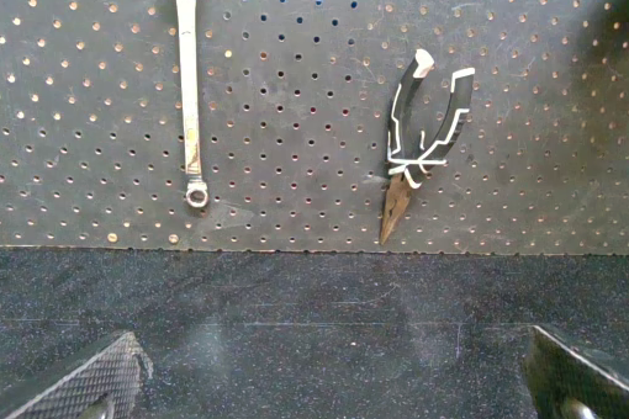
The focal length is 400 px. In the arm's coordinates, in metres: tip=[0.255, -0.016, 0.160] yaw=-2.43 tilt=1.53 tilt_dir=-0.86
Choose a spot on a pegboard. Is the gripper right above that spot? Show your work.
Pegboard: at (59, 168)
Where the gripper would land: below the picture
Offset right in the picture ≈ -0.221 m
Offset up in the picture ≈ 0.213 m
Picture right, in the arm's axes = (cos(yaw), sin(yaw)) = (cos(-2.43), sin(-2.43)) = (-0.757, -0.653)
Picture up, in the arm's axes = (-sin(yaw), cos(yaw)) = (0.653, -0.757)
Move = offset right × picture right + offset up × picture up = -0.221 × (-0.757, -0.653) + 0.213 × (0.653, -0.757) = (0.306, -0.017) m
New position = tip + move = (0.255, -0.016) + (0.306, -0.017) = (0.561, -0.033) m
Length of the move = √(0.306² + (-0.017)²) = 0.306 m
Lined up (within 0.02 m)? 0.306 ≥ 0.02, so no
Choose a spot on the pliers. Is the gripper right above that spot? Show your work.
Pliers: at (397, 202)
Where the gripper would land: below the picture
Offset right in the picture ≈ 0.059 m
Offset up in the picture ≈ 0.248 m
Picture right, in the arm's axes = (cos(yaw), sin(yaw)) = (cos(-2.43), sin(-2.43)) = (-0.757, -0.653)
Picture up, in the arm's axes = (-sin(yaw), cos(yaw)) = (0.653, -0.757)
Move = offset right × picture right + offset up × picture up = 0.059 × (-0.757, -0.653) + 0.248 × (0.653, -0.757) = (0.117, -0.226) m
New position = tip + move = (0.255, -0.016) + (0.117, -0.226) = (0.372, -0.242) m
Length of the move = √(0.117² + (-0.226)²) = 0.254 m
Lined up (within 0.02 m)? 0.254 ≥ 0.02, so no
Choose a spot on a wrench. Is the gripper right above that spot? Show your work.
Wrench: at (190, 100)
Where the gripper would land: below the picture
Offset right in the picture ≈ -0.115 m
Offset up in the picture ≈ 0.228 m
Picture right, in the arm's axes = (cos(yaw), sin(yaw)) = (cos(-2.43), sin(-2.43)) = (-0.757, -0.653)
Picture up, in the arm's axes = (-sin(yaw), cos(yaw)) = (0.653, -0.757)
Move = offset right × picture right + offset up × picture up = -0.115 × (-0.757, -0.653) + 0.228 × (0.653, -0.757) = (0.236, -0.098) m
New position = tip + move = (0.255, -0.016) + (0.236, -0.098) = (0.491, -0.114) m
Length of the move = √(0.236² + (-0.098)²) = 0.256 m
Lined up (within 0.02 m)? 0.256 ≥ 0.02, so no
